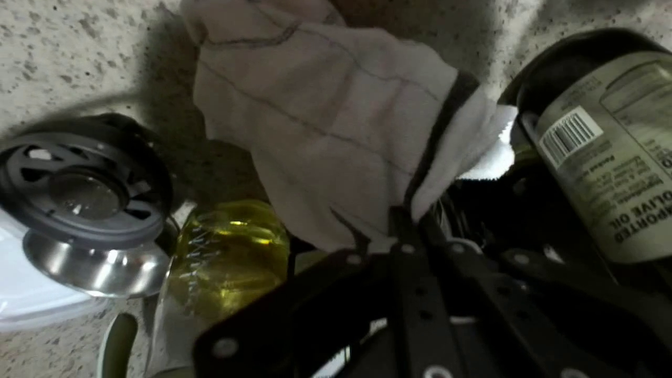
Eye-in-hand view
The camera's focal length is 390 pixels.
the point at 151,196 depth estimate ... 23.2 centimetres
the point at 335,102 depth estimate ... 17.2 centimetres
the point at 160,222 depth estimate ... 24.4 centimetres
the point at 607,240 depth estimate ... 17.5 centimetres
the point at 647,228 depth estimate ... 15.9 centimetres
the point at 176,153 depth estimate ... 27.9 centimetres
